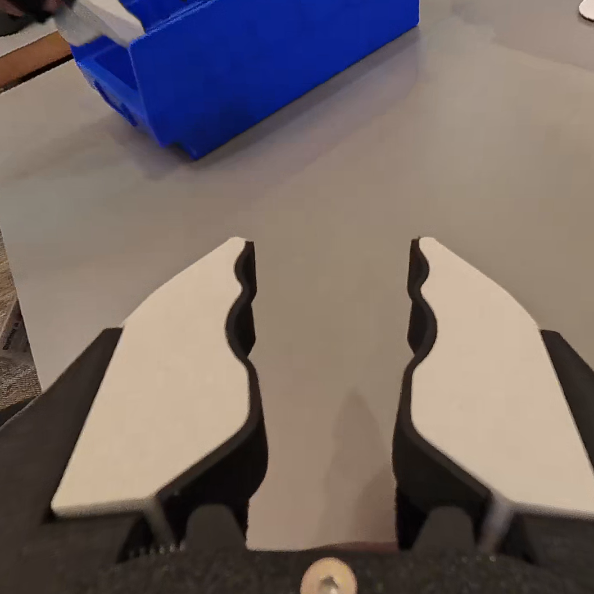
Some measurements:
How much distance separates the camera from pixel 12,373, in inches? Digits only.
53.2

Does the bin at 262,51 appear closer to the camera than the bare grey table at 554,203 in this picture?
no

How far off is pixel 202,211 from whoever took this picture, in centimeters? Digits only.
33.7

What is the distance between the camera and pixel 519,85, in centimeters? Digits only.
32.3

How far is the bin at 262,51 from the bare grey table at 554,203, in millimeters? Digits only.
249

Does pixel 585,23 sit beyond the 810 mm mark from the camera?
no

